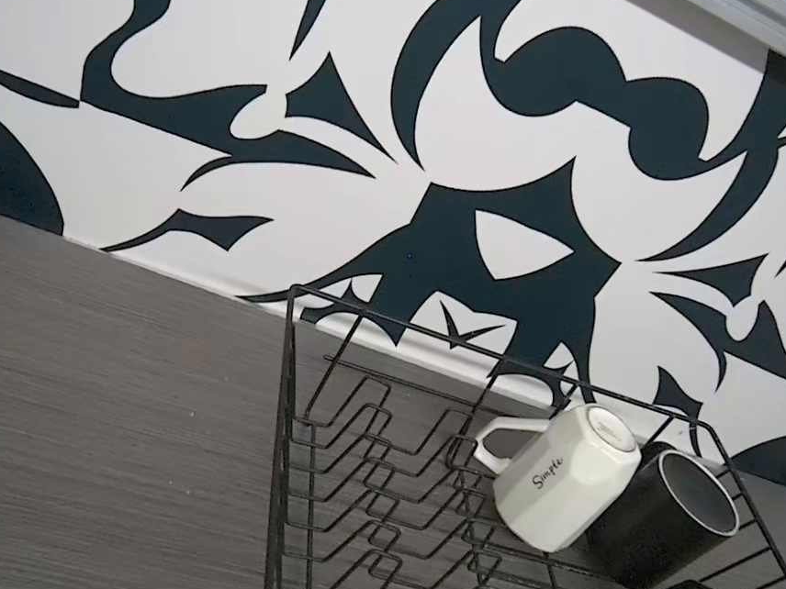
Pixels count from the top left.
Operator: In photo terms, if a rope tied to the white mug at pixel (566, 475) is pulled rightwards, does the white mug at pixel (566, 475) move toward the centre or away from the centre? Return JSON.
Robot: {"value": "away from the centre"}
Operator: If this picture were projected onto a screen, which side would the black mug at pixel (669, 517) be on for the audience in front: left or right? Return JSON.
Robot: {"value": "right"}
